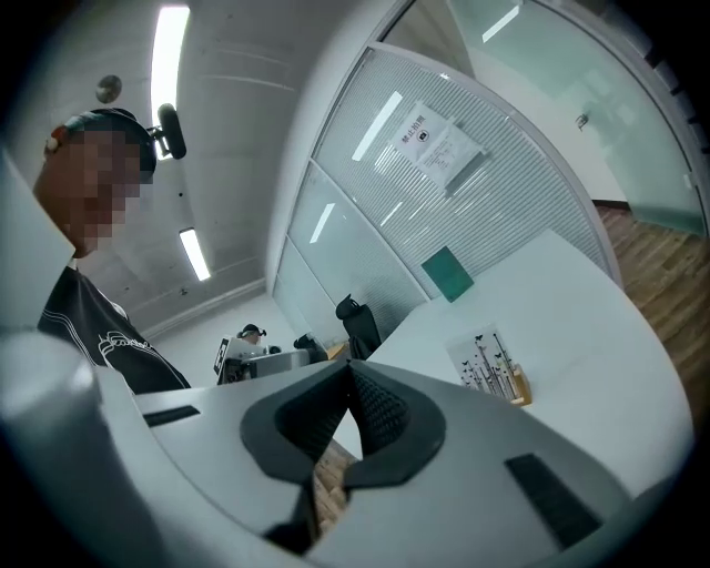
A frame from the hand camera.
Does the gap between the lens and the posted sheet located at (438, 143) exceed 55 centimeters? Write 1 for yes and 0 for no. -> 1
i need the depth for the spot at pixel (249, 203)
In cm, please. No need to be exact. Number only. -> 266
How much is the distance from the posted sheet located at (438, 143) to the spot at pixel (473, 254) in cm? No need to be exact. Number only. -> 66
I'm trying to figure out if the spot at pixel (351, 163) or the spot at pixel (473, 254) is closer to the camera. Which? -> spot at pixel (473, 254)
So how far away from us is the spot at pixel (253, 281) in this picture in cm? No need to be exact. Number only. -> 371
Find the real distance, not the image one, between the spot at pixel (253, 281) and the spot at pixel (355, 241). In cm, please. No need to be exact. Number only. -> 335
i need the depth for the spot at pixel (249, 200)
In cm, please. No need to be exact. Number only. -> 261
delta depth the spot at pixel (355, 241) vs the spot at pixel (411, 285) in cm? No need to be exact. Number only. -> 21
